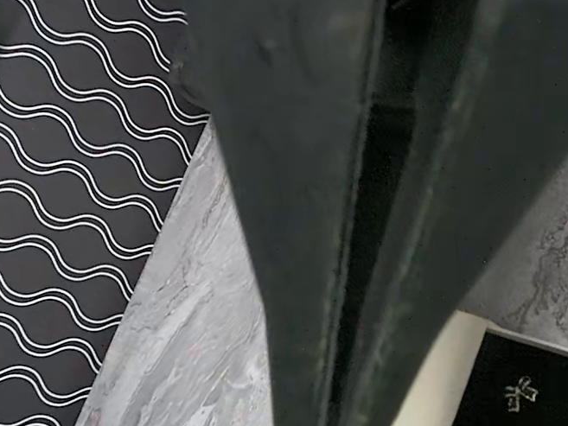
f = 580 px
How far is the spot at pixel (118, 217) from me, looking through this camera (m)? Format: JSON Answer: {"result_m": 0.681}
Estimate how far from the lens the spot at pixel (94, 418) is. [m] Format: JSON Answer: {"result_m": 0.611}
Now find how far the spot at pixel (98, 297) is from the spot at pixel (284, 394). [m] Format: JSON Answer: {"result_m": 0.634}
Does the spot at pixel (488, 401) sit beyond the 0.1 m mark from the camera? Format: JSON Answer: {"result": true}
